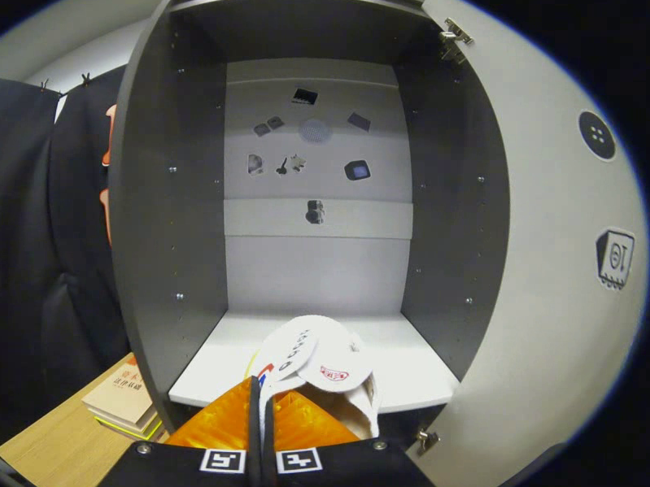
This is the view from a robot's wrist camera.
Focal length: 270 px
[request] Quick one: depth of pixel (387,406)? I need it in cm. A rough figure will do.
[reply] 23
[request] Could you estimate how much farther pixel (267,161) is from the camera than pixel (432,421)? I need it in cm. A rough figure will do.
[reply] 22
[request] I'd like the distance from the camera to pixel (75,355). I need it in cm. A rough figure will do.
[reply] 59
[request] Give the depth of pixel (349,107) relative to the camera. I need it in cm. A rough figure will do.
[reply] 49
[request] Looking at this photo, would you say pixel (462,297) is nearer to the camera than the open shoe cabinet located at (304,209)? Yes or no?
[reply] yes
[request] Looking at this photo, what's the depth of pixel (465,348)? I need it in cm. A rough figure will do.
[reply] 27
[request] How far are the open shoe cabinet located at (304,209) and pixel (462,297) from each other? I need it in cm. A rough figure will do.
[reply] 32
